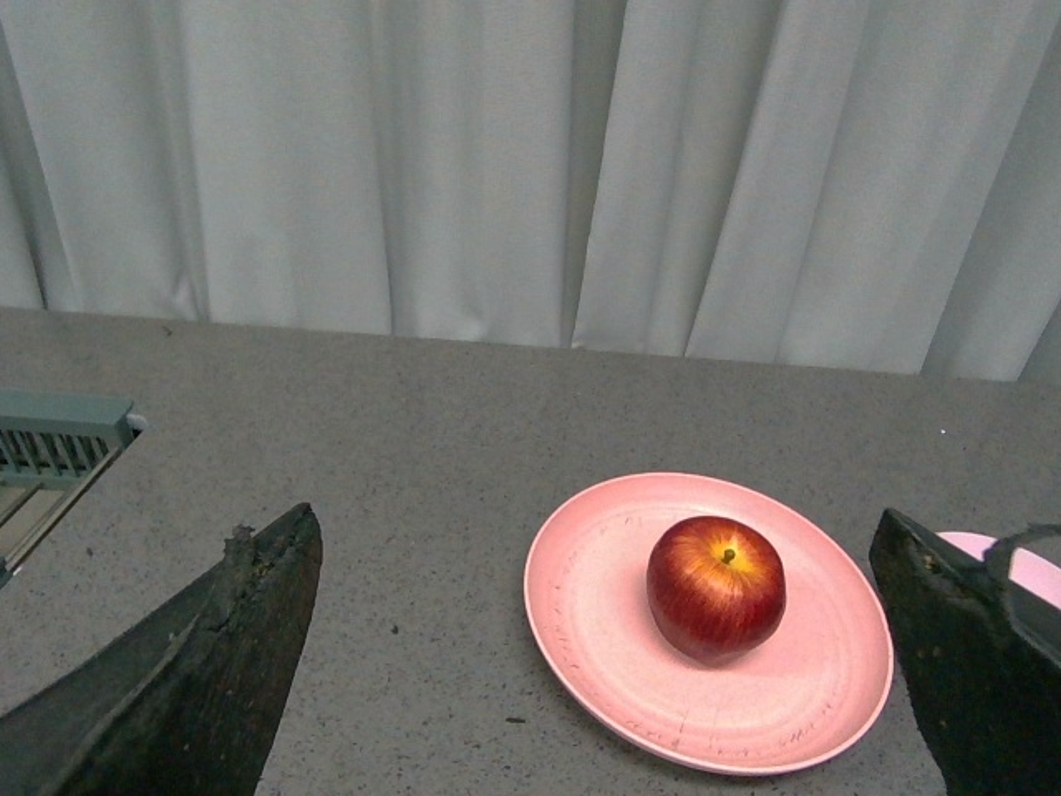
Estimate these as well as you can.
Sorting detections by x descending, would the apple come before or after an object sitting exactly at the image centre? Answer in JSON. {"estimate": "before"}
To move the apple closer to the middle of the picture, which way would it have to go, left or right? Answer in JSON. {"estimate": "left"}
